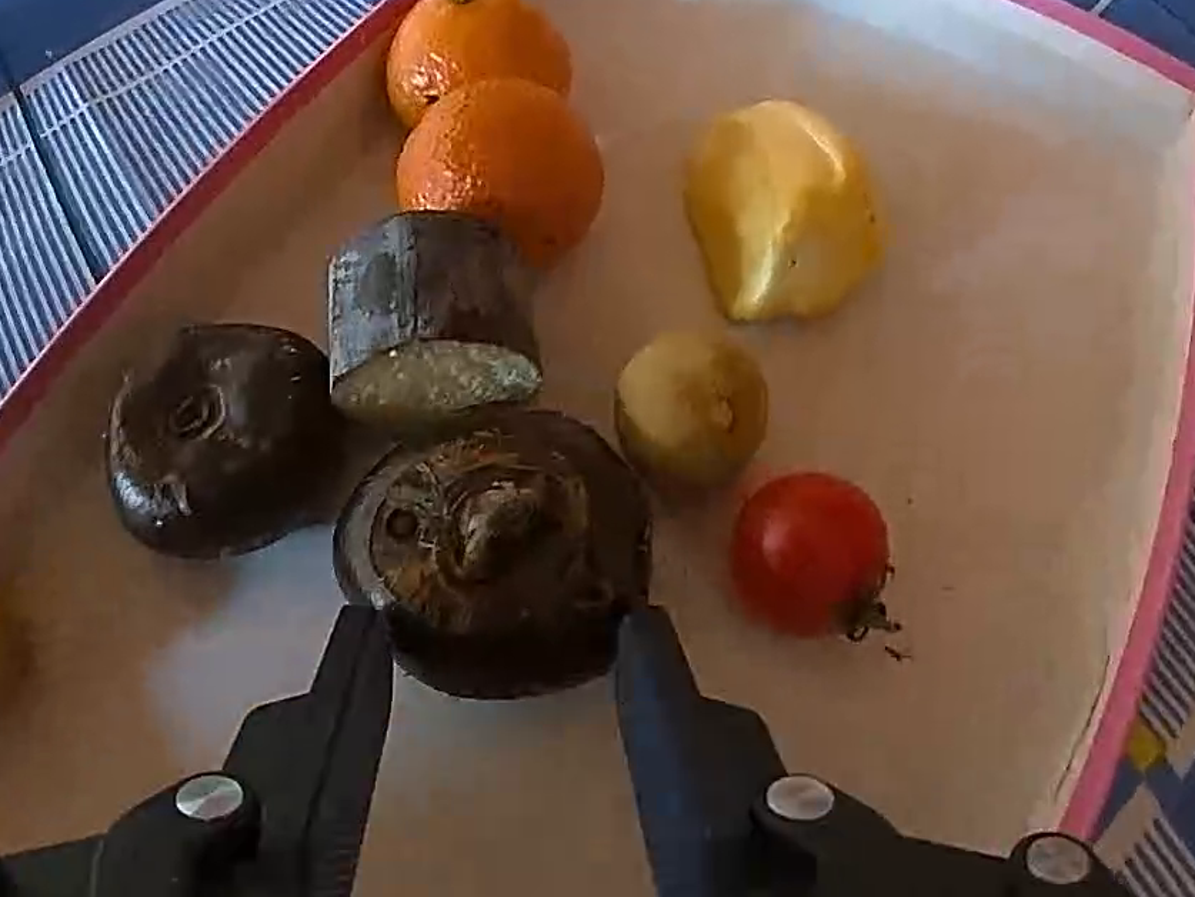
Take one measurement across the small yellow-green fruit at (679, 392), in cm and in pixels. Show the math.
Actual size ~ 2.6 cm
Edge pixels: (640, 347), (746, 469)
Size in the image = sqrt((746 - 640)**2 + (469 - 347)**2) = 162 px
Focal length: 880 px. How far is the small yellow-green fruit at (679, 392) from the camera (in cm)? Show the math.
Depth = focal length * actual size / size in the image = 880 * 2.6 / 162 = 14.1 cm
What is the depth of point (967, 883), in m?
0.067
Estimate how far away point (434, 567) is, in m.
0.123
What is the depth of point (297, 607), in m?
0.151
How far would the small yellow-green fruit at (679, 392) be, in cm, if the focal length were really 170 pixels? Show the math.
Depth = focal length * actual size / size in the image = 170 * 2.6 / 162 = 2.7 cm
